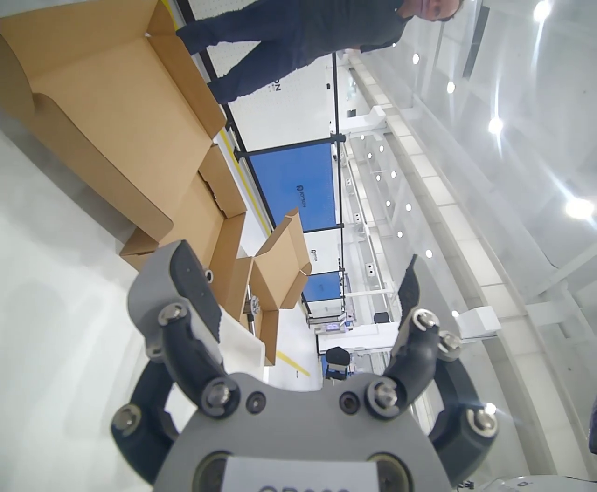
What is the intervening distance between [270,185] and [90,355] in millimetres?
2779

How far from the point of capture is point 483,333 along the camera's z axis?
11.160 feet

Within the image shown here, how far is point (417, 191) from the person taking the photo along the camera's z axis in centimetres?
486.7

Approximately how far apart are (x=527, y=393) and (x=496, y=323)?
0.99 meters

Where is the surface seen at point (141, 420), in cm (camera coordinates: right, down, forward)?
(-4.9, 5.2, 6.3)

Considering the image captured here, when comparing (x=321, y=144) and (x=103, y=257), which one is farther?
(x=321, y=144)

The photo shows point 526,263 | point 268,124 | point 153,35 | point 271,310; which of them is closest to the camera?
point 153,35

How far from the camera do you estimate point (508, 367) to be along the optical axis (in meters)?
3.19

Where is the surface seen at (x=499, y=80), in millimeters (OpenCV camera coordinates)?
(2545, -2150, 2616)

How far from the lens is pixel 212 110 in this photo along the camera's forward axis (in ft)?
1.47

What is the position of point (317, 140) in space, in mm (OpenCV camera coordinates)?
(164, -1131, 2351)

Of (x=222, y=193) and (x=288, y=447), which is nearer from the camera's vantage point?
(x=288, y=447)

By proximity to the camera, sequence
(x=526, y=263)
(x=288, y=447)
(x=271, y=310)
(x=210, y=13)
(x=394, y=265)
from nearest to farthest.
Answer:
(x=288, y=447) → (x=271, y=310) → (x=210, y=13) → (x=526, y=263) → (x=394, y=265)

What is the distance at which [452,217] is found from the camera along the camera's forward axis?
13.031 ft

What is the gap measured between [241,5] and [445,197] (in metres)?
4.22

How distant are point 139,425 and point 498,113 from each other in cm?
424.5

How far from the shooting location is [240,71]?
4.038 ft

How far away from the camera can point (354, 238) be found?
6381 mm

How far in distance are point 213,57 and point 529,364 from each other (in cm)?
515.3

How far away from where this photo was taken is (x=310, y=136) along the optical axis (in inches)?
91.38

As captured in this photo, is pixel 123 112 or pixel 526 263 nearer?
pixel 123 112

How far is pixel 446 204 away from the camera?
13.455ft

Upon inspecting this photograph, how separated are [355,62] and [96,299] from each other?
7571 mm
